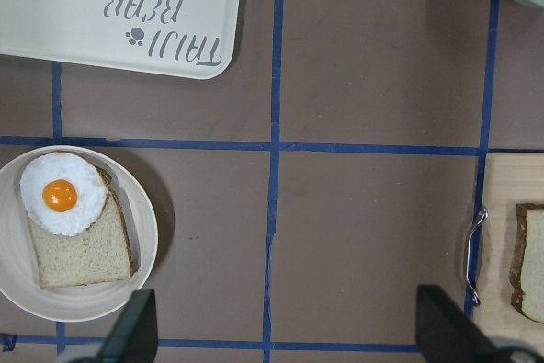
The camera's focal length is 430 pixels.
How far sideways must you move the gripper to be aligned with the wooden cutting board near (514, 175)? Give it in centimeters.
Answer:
It's 28.0 cm to the right.
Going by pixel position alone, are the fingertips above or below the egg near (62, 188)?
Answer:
In the camera image, the fingertips are below the egg near (62, 188).
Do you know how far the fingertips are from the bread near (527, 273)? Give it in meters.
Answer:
0.437 m in a straight line.
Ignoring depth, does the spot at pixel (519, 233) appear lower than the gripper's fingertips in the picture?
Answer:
No.
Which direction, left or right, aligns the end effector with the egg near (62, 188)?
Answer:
Left, I think.
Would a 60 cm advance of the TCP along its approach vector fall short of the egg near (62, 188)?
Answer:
no
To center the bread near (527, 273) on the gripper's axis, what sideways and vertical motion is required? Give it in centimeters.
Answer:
Move the gripper 29.3 cm to the right and 12.2 cm down.
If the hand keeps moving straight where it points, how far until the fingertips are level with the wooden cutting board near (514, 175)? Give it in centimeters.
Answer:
Approximately 31.7 cm.
